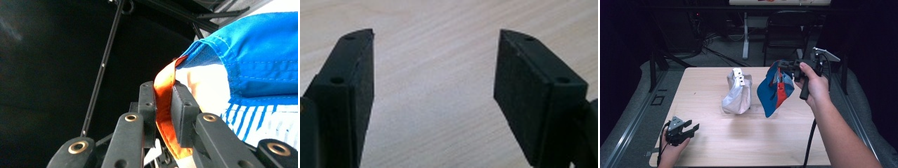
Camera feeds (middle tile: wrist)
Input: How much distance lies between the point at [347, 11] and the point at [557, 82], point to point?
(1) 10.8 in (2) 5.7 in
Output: (2) 5.7 in
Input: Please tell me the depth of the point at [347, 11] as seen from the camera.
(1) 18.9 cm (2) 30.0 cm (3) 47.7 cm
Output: (1) 18.9 cm
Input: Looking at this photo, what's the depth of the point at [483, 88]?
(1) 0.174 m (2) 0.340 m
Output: (1) 0.174 m
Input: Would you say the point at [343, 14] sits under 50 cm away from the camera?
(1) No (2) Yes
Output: (2) Yes
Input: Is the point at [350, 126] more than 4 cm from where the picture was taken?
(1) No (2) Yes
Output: (2) Yes
